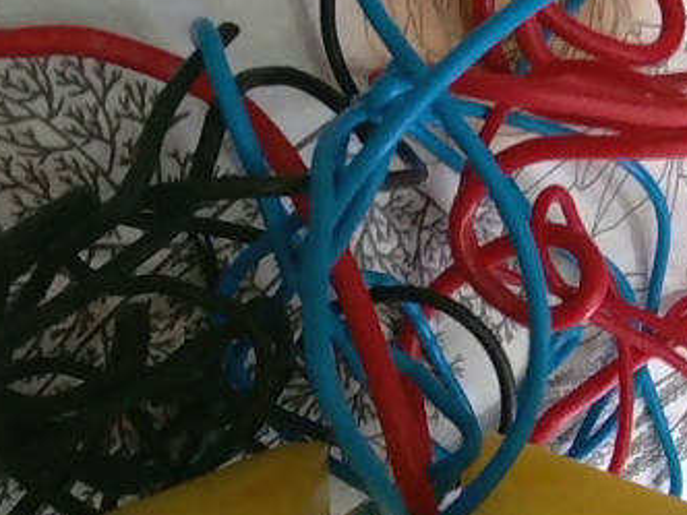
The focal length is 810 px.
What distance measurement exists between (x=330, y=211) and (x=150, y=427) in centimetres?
3.8

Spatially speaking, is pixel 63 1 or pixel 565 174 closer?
pixel 63 1

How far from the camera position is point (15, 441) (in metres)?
0.081

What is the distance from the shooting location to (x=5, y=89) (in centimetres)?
8.8

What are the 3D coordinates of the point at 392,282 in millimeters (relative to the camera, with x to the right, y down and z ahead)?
(6, 3, 105)

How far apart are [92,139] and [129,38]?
1.2 centimetres

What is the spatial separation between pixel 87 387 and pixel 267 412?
2.0 cm

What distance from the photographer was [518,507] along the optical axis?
0.075 meters

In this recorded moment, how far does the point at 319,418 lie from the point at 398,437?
0.034m

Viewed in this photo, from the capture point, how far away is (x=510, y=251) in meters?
0.100

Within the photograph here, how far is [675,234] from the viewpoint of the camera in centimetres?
11.9

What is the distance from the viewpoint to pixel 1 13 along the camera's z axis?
0.283ft

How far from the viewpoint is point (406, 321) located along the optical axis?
107 millimetres

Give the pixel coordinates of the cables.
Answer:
[387,203]

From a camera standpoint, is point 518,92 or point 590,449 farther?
point 590,449

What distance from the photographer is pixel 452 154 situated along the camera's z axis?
0.334 ft

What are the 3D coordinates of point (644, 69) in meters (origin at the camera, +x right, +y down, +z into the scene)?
(0.042, -0.027, 0.110)
